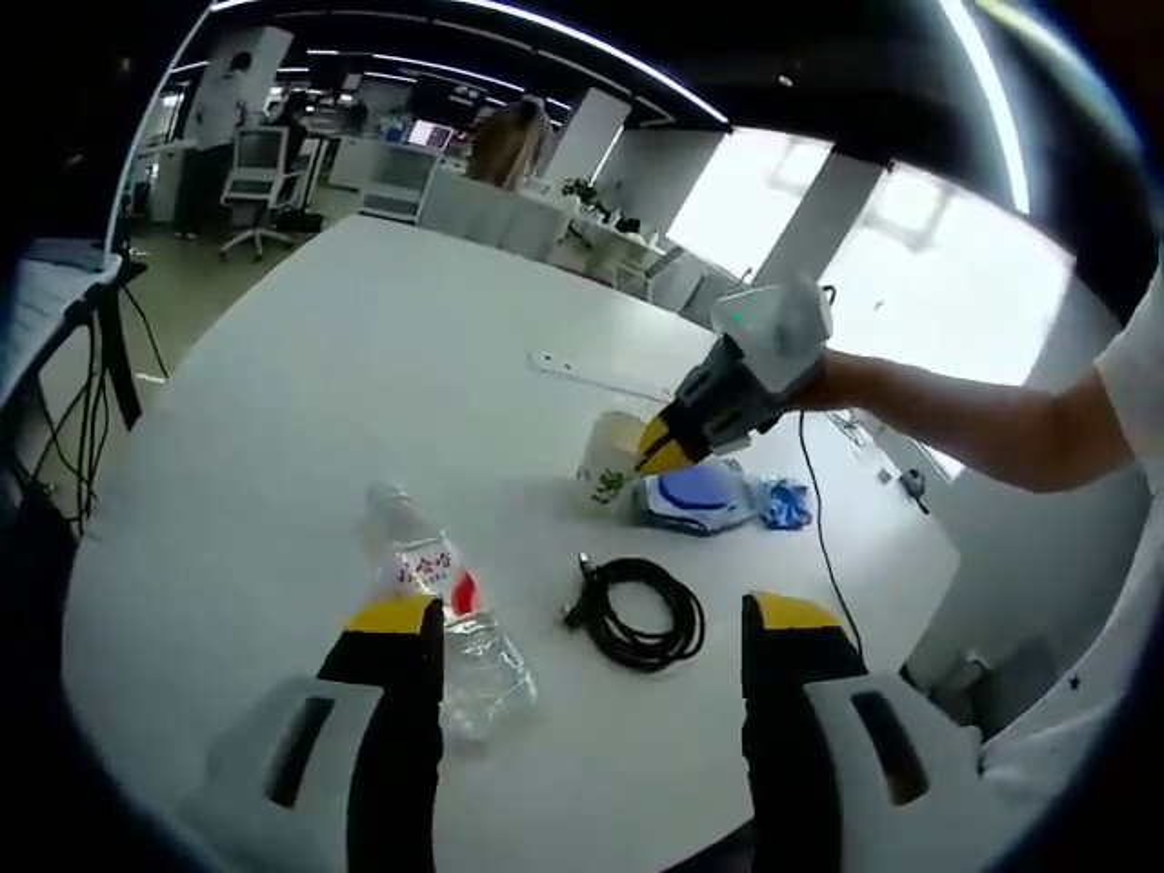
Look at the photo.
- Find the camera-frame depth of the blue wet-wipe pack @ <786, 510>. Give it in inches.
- 20.7 in
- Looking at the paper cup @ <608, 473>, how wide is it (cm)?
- 4.7 cm
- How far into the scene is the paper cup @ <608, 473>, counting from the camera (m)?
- 0.333 m
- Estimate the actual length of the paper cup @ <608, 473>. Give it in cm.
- 9.2 cm
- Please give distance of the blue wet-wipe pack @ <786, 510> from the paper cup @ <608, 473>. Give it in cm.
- 35.3 cm
